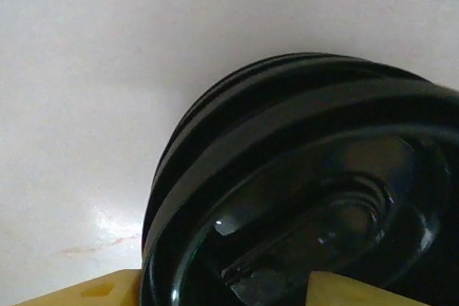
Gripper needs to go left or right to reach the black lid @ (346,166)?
right
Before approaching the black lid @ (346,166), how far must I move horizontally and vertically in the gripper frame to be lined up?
2.8 cm to the right, 2.4 cm up
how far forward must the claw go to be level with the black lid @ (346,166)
1.6 cm
